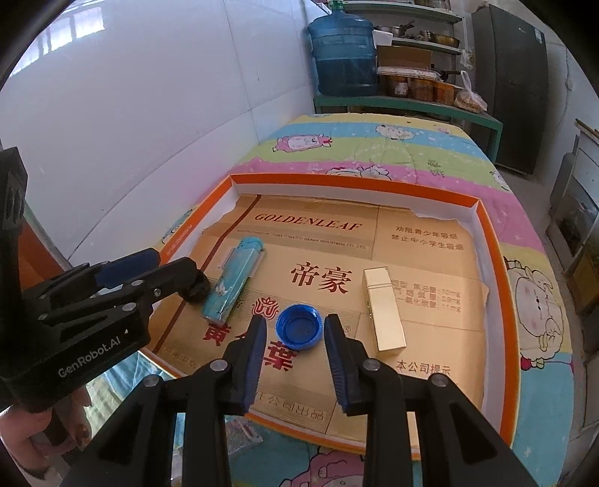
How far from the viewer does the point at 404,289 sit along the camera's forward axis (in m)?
0.16

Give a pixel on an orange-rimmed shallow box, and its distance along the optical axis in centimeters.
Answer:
(490, 240), 14.9 centimeters

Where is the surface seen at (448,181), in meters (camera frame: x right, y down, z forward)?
(0.214, -0.113, 0.260)

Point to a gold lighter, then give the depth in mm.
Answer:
(386, 309), 136 mm

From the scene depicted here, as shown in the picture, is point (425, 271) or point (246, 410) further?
point (425, 271)

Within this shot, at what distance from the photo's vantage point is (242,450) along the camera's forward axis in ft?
0.33

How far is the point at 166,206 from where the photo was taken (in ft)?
0.92

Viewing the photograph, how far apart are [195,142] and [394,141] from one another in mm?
355

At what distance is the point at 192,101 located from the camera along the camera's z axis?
270 mm

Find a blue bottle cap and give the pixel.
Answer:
(300, 326)

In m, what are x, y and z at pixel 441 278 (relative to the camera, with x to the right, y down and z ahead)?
(0.118, 0.014, 0.161)

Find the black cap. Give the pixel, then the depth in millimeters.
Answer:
[197,290], 183 millimeters

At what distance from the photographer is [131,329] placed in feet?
0.24

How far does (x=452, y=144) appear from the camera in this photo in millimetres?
356

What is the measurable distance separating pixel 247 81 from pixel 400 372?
554 mm

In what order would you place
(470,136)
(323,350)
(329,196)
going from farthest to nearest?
(470,136) → (329,196) → (323,350)

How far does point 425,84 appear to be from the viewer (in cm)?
60.7

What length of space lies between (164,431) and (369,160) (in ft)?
1.23

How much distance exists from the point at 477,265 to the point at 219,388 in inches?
8.46

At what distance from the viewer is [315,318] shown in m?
0.15

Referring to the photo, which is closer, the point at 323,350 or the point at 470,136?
the point at 323,350

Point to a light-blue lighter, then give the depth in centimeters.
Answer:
(234, 283), 17.7 centimeters
